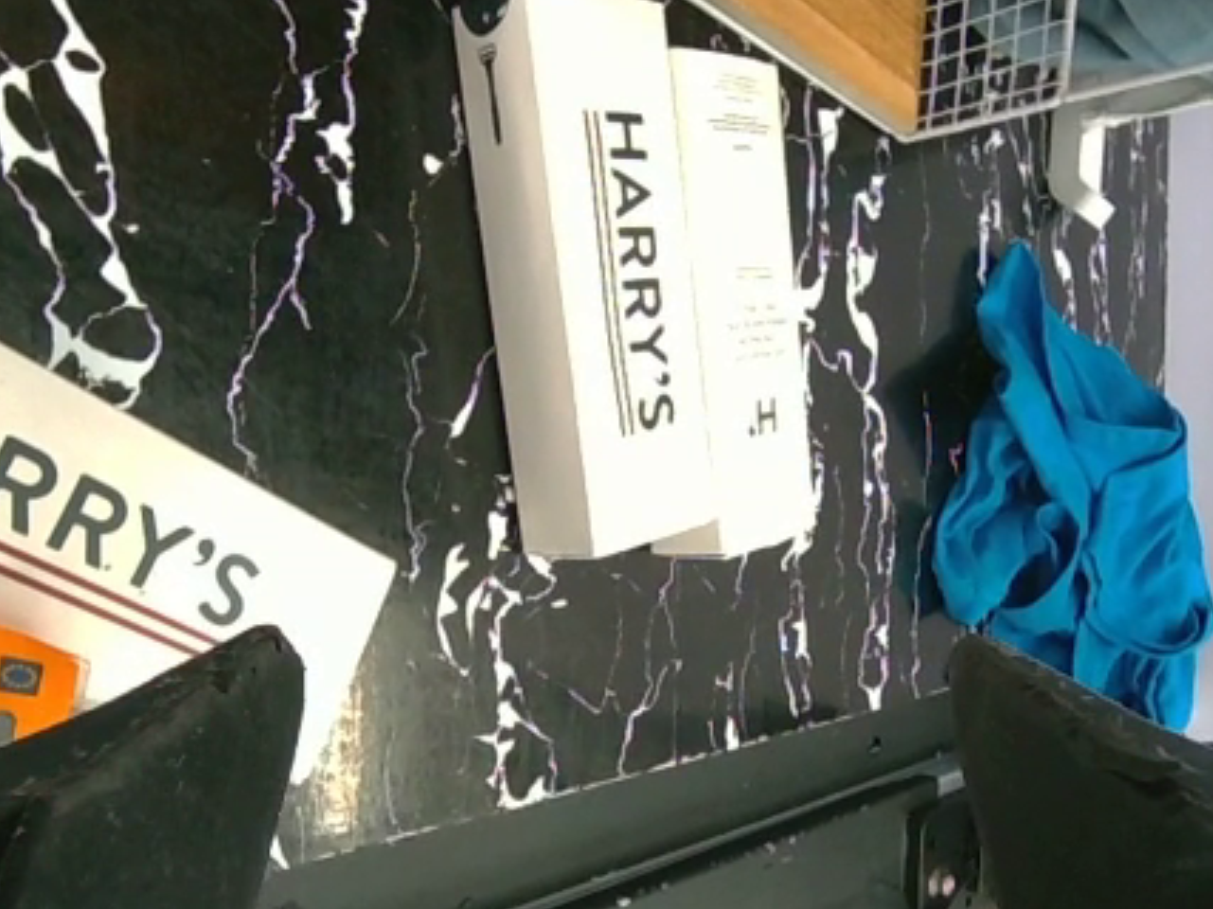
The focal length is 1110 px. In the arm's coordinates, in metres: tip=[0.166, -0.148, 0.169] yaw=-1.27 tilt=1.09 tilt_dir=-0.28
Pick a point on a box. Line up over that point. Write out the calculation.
Box: at (563, 52)
Going straight down, the gripper lands at: (195, 589)
Offset right in the image ~ 0.106 m
Offset up in the image ~ 0.146 m
Image right, in the arm's axes = (cos(yaw), sin(yaw)) = (cos(-1.27), sin(-1.27)) = (0.296, -0.955)
Image up, in the arm's axes = (-sin(yaw), cos(yaw)) = (0.955, 0.296)
Move = offset right * image right + offset up * image up = 0.106 * (0.296, -0.955) + 0.146 * (0.955, 0.296) = (0.171, -0.058) m
Goal = tip + move = (0.166, -0.148) + (0.171, -0.058) = (0.337, -0.206) m
Length of the move = sqrt(0.171**2 + (-0.058)**2) = 0.181 m
Lined up already (within 0.02 m)? 0.181 >= 0.02, so no
